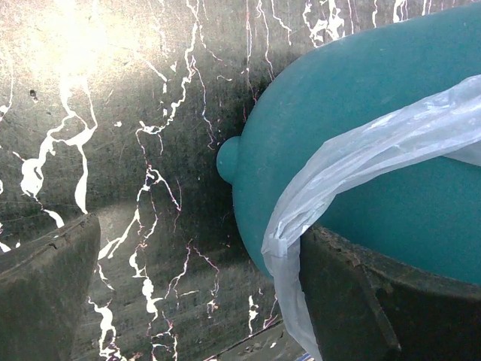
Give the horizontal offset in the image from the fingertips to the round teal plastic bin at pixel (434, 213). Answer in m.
For the fingers to line up with the round teal plastic bin at pixel (434, 213), the hand should shift 0.087 m to the right.
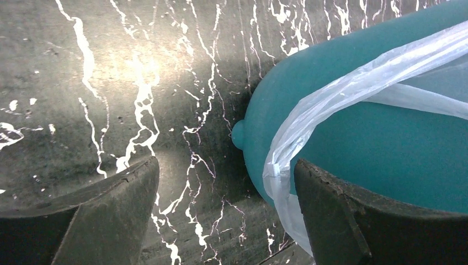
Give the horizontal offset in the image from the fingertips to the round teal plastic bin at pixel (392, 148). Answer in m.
For the fingers to line up with the round teal plastic bin at pixel (392, 148), the hand should shift 0.084 m to the right.
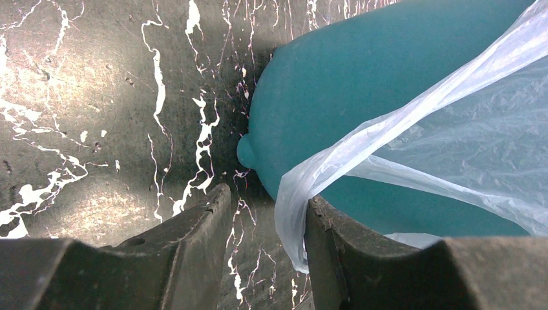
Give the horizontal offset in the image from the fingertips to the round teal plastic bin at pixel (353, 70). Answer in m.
For the fingers to line up with the round teal plastic bin at pixel (353, 70), the hand should shift 0.059 m to the right.
